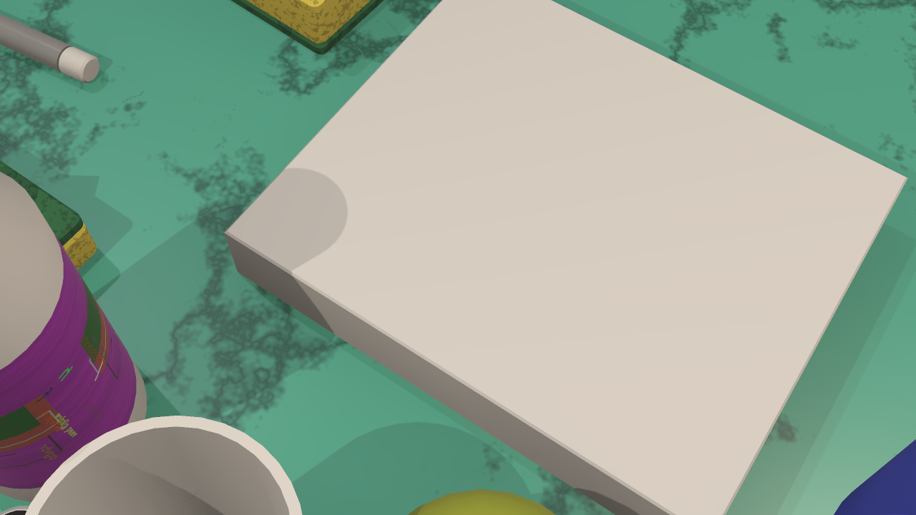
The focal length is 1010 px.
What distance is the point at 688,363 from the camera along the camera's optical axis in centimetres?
33.4

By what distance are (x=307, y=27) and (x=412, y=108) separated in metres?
0.072

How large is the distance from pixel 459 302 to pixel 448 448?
5.1 centimetres

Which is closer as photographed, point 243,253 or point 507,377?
point 507,377

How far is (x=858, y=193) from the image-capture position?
370 mm

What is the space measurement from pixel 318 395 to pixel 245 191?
0.093 metres

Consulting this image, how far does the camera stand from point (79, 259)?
0.376 meters

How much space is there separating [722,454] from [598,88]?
150 millimetres

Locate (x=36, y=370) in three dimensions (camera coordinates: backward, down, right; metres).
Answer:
(-0.272, 0.031, -0.113)

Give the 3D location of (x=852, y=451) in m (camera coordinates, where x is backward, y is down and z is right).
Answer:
(-0.352, 0.068, 0.138)

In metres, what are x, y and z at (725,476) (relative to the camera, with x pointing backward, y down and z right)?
(-0.316, 0.068, 0.084)

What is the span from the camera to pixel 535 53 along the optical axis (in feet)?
1.313

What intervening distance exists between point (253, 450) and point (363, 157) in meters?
0.146

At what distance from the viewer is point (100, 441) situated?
0.256 meters

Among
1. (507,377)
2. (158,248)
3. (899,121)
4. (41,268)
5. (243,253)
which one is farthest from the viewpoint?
(899,121)

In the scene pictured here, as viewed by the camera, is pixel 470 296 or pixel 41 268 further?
pixel 470 296

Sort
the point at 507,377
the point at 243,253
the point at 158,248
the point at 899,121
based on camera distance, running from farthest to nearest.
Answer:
the point at 899,121 > the point at 158,248 > the point at 243,253 > the point at 507,377

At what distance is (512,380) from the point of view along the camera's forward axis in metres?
0.330

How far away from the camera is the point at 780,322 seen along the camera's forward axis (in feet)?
1.125

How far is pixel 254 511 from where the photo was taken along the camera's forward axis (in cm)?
29.1

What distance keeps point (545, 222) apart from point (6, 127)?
22.6 centimetres

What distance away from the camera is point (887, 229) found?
1.306 ft

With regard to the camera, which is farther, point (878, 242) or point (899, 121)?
point (899, 121)
